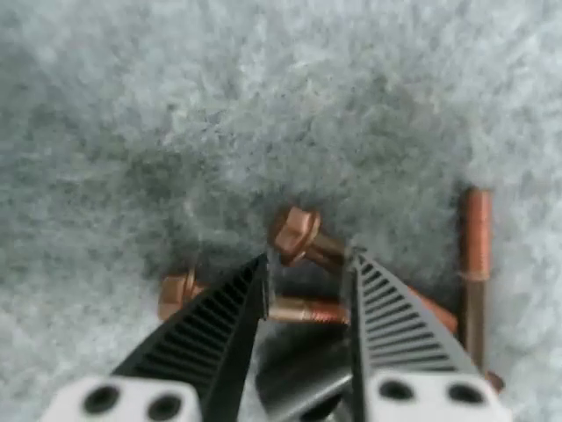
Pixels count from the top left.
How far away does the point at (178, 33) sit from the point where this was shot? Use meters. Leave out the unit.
0.122
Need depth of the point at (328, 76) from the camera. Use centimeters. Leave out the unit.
12.9
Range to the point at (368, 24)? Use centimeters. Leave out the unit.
12.9
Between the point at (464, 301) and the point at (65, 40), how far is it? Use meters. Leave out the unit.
0.154
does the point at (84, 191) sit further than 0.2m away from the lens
No.
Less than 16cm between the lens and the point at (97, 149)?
Yes.
